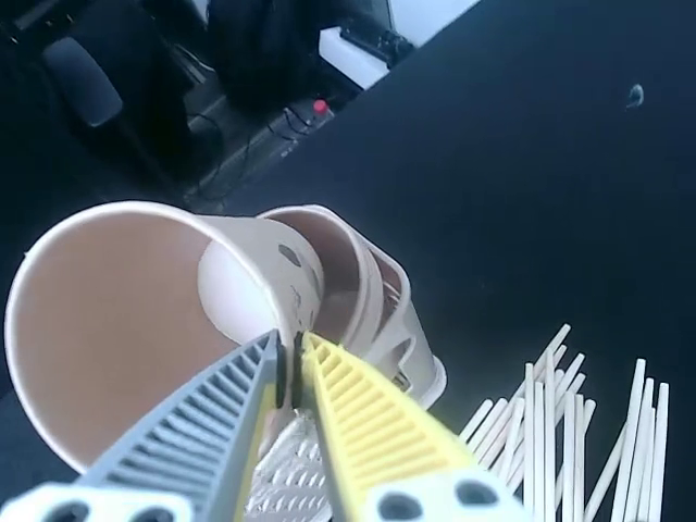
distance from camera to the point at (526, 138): 0.40 meters
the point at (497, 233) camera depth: 0.38 meters
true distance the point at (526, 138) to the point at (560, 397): 0.21 meters
